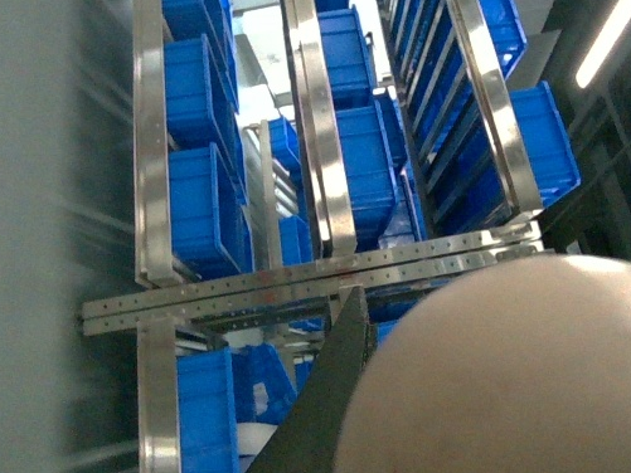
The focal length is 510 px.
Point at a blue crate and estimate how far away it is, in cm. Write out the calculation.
Location: (209, 445)
Opposite edges: (179, 416), (234, 412)
Span in pixels = sqrt((234 - 179)^2 + (416 - 412)^2) = 55 px
Actual span: about 15.4 cm
Depth = focal length * actual span / span in pixels = 510 * 15.4 / 55 = 142.8 cm
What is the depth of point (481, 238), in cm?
161.8
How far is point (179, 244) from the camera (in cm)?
156.7
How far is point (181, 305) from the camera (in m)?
1.607
